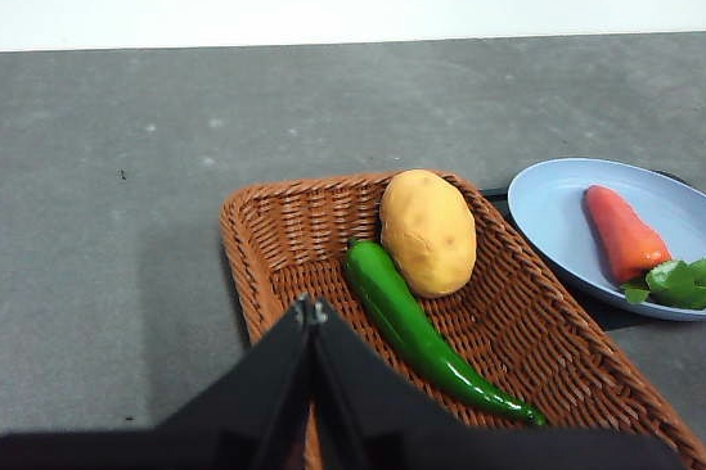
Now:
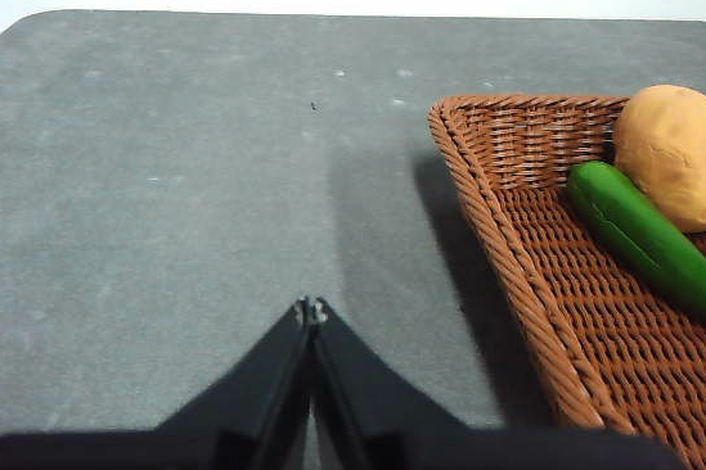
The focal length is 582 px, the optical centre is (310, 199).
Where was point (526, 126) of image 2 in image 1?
[311, 208]
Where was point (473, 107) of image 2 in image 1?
[263, 198]
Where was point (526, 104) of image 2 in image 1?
[309, 190]
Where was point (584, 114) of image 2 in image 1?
[358, 193]
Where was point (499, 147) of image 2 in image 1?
[289, 228]
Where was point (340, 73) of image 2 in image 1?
[151, 128]
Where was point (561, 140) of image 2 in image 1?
[341, 217]
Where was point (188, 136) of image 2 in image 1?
out of view
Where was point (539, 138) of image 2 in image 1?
[322, 217]
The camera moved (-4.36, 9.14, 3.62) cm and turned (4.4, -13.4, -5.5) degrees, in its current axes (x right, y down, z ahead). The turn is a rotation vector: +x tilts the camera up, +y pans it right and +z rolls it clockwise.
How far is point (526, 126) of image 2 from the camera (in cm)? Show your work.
Match in image 1: (311, 208)
Lens distortion: small
Without the rotation = (311, 208) rotated by (-4.4, 13.4, 5.5) degrees = (447, 261)
Shift in y = 261 − 126 = 135 px
Pixels from centre = 261 − 199 = 62 px
Depth = (focal length × move down − pixels from centre × move ahead) ÷ shift = (582 × 9.14 − 62 × 3.62) ÷ 135 = (5319.48 − 224.44) ÷ 135 = 5095.04 ÷ 135 = 37.7 cm
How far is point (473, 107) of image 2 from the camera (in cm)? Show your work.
Match in image 1: (263, 198)
Lens distortion: small
Without the rotation = (263, 198) rotated by (-4.4, 13.4, 5.5) degrees = (398, 245)
Shift in y = 245 − 107 = 138 px
Pixels from centre = 245 − 199 = 46 px
Depth = (focal length × move down − pixels from centre × move ahead) ÷ shift = (582 × 9.14 − 46 × 3.62) ÷ 138 = (5319.48 − 166.52) ÷ 138 = 5152.96 ÷ 138 = 37.3 cm
